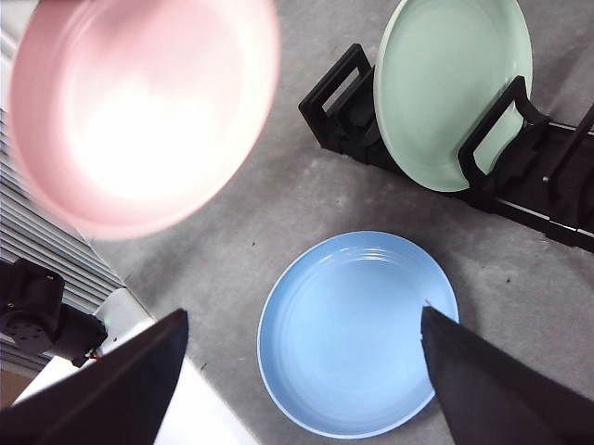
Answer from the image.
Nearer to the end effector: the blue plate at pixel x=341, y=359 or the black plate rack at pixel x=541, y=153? blue plate
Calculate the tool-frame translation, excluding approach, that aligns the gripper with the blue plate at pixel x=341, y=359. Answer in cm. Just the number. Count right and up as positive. (3.4, -19.4)
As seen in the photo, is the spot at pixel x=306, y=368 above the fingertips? no
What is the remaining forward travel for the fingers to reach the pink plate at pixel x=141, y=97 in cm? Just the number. 20.9
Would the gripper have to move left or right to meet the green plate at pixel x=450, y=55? right
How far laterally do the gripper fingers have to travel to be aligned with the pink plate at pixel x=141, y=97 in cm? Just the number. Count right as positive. -11.7
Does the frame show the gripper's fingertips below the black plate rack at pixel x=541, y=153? yes
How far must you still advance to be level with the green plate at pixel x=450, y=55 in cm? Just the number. 32.4
